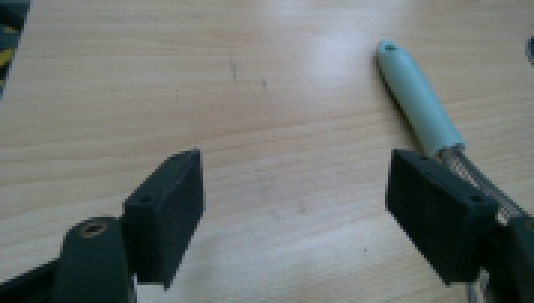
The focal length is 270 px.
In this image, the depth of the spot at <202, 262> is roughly 13.7cm.
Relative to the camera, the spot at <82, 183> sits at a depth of 15.1cm.
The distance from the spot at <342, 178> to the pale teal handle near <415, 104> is 7.7cm.
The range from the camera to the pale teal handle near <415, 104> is 19.1cm.
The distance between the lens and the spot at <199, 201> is 9.7cm.
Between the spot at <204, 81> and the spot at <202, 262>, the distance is 12.8cm.
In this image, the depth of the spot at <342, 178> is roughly 17.5cm.
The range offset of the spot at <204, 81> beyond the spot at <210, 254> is 6.5cm.
